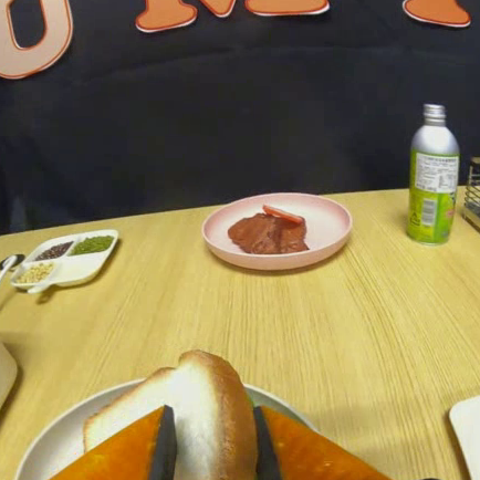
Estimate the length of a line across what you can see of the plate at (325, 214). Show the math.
Real size: about 21.1 cm
Edge pixels: (202, 231), (350, 231)
Size in pixels = 350 - 202 = 148 px
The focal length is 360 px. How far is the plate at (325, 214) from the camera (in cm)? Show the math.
Distance = focal length * real size / size in pixels = 360 * 21.1 / 148 = 51.3 cm
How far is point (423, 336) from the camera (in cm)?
27.9
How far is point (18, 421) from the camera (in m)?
0.259
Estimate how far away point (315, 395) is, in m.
0.251
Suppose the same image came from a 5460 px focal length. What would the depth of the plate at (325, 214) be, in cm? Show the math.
Distance = focal length * real size / size in pixels = 5460 * 21.1 / 148 = 778.4 cm
